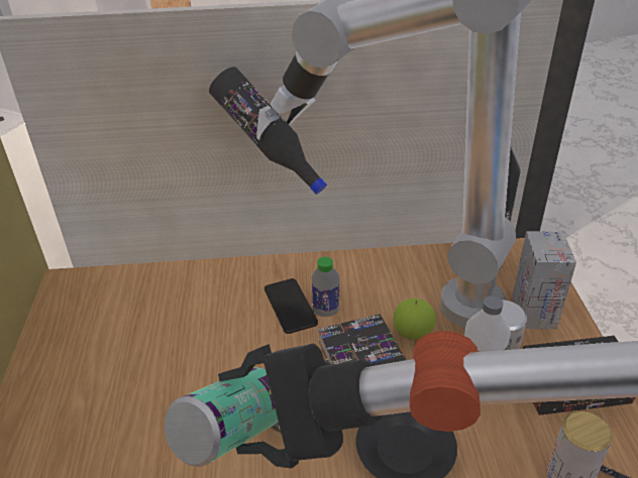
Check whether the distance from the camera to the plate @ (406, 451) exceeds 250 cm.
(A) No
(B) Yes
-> (A)
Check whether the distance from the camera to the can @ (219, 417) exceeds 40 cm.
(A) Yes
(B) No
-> (A)
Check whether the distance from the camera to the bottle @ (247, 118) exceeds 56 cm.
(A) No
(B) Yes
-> (B)
